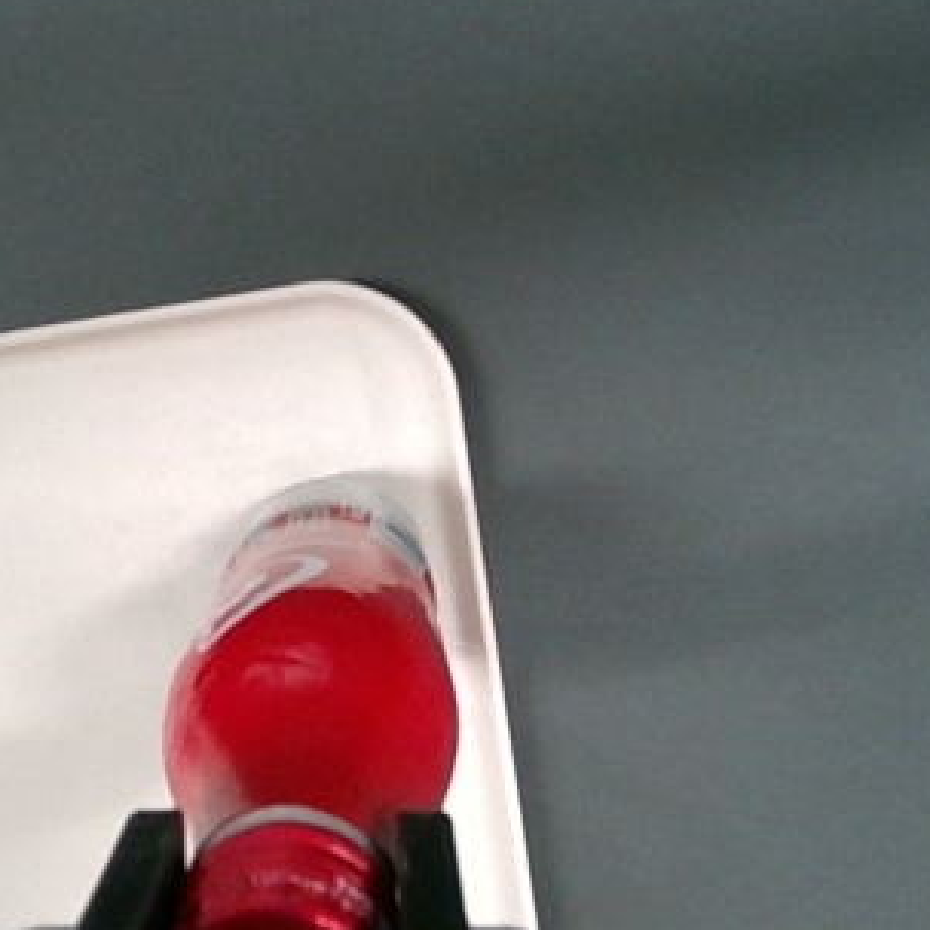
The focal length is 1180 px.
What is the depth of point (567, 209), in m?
0.31
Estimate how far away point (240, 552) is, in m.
0.25
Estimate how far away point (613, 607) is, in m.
0.32
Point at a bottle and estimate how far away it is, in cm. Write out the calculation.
Position in the image: (310, 686)
Edges: (175, 801), (442, 801)
Size in pixels = 442 - 175 = 267 px
Real size: about 3.9 cm
Distance = focal length * real size / size in pixels = 1180 * 3.9 / 267 = 17.2 cm
